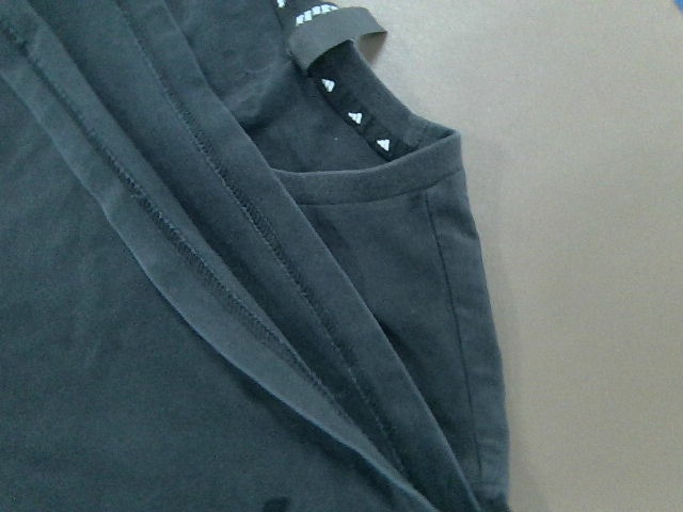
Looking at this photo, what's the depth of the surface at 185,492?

Its depth is about 20.5 cm.

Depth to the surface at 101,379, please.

Somewhere near 21.8 cm.

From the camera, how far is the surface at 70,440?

It's 21.4 cm away.

